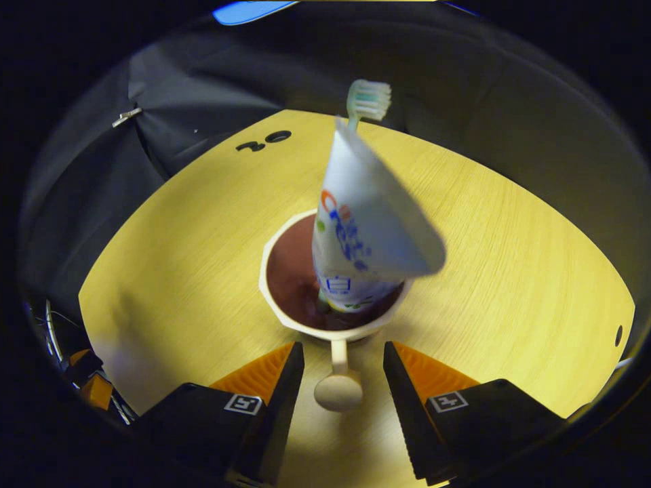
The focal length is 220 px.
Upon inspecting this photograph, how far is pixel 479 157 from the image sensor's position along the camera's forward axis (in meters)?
0.272

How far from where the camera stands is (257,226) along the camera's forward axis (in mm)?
279

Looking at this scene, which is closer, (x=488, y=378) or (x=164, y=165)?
(x=488, y=378)

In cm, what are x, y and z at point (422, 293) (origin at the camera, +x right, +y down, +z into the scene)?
(9.4, 5.4, 19.3)

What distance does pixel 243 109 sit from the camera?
508 millimetres

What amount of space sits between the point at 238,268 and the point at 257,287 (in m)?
0.040

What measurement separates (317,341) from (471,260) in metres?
0.188

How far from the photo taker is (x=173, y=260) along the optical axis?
0.897 feet

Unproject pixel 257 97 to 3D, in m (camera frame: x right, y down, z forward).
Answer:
(-0.203, -0.472, 0.465)

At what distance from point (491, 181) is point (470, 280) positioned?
20.3 centimetres

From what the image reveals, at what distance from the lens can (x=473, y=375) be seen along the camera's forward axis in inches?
5.16

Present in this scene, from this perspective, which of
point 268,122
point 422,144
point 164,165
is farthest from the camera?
point 164,165

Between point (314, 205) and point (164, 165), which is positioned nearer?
point (314, 205)

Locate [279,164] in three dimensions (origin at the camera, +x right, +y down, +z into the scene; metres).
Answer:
(-0.081, -0.157, 0.353)

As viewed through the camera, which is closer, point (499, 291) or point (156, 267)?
point (499, 291)

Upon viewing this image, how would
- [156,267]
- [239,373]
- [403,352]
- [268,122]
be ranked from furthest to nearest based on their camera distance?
1. [268,122]
2. [156,267]
3. [403,352]
4. [239,373]

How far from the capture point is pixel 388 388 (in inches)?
5.77

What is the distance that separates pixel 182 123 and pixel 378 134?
654 millimetres

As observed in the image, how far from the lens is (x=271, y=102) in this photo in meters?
0.489

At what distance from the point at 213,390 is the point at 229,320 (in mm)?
155

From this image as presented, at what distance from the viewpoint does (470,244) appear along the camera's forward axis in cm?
21.1

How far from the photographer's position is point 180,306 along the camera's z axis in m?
0.228

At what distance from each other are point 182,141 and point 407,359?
35.21 inches
